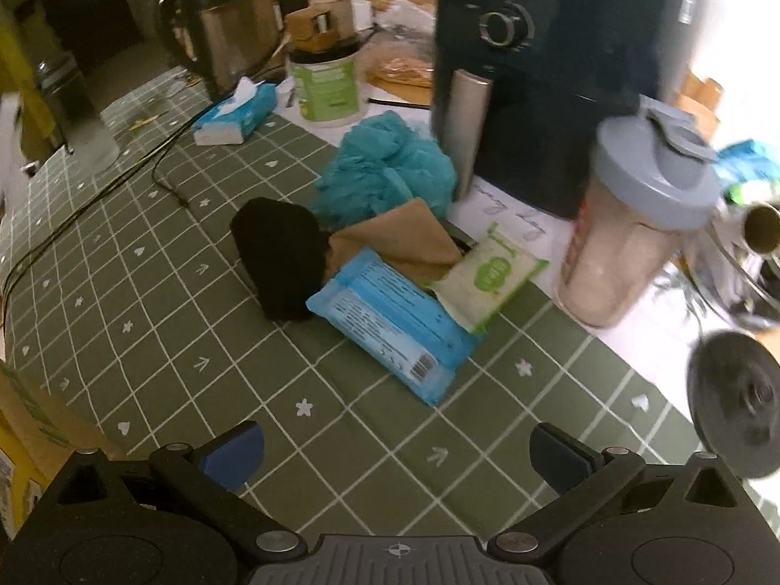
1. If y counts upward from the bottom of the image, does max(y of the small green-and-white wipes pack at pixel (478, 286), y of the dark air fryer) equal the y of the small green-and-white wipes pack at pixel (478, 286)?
No.
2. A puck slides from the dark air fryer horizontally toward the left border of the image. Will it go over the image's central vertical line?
Yes.
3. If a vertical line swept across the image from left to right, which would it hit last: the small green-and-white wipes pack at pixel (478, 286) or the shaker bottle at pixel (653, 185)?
The shaker bottle.
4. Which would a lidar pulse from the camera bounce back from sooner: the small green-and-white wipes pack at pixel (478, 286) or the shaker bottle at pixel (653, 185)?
The shaker bottle.
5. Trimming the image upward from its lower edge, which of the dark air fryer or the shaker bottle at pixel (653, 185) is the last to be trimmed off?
The dark air fryer.
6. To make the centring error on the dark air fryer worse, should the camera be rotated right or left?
Left.
